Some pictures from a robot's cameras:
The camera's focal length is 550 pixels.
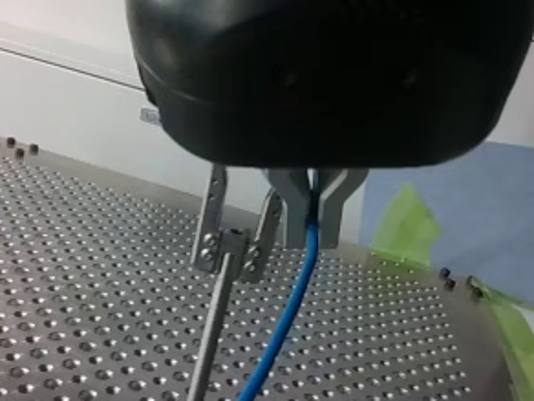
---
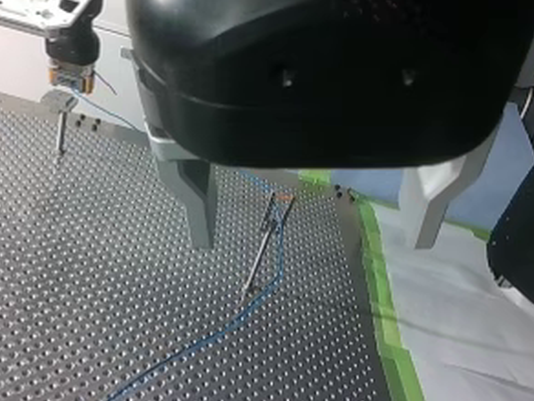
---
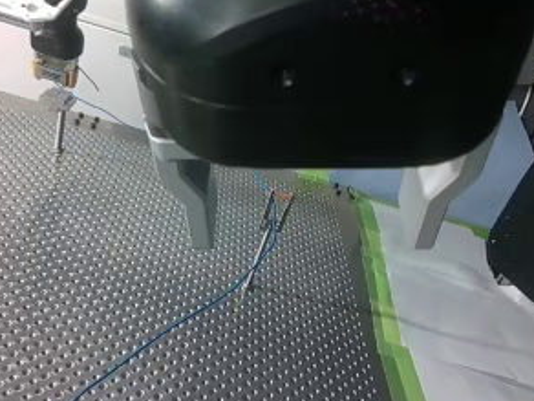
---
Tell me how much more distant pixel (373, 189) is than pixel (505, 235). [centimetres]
Roughly 17.3 cm.
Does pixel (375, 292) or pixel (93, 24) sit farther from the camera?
Pixel (93, 24).
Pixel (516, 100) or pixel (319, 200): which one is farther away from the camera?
Pixel (516, 100).
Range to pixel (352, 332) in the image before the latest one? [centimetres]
Roughly 79.6 cm.
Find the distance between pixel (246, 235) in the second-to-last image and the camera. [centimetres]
Roughly 91.8 cm.
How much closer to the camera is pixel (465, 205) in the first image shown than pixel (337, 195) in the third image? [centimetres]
25.8 cm.
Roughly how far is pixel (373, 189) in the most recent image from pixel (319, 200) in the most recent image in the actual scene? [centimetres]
Roughly 23.6 cm.
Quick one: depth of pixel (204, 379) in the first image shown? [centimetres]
Roughly 25.6 cm.
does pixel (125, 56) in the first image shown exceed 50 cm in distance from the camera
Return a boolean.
True
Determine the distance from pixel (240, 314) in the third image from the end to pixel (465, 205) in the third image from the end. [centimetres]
Roughly 57.0 cm.
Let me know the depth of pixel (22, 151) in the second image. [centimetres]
Roughly 92.5 cm.
